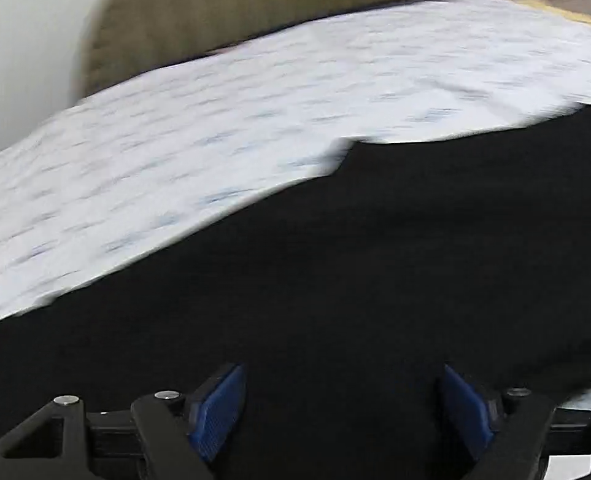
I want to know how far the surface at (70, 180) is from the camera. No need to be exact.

456 mm

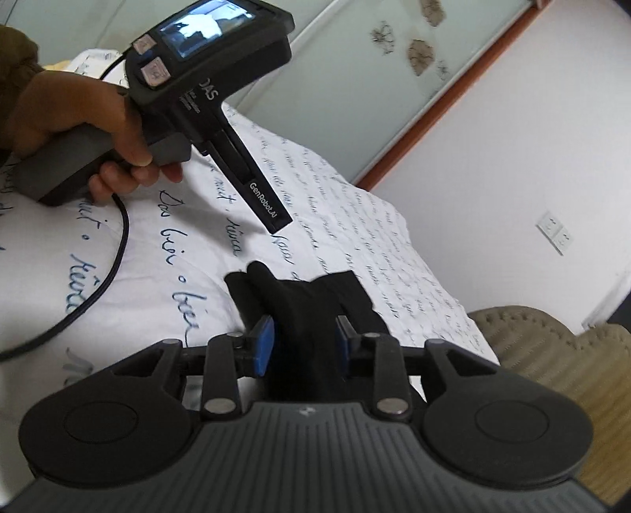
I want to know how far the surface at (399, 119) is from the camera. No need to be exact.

1184 mm

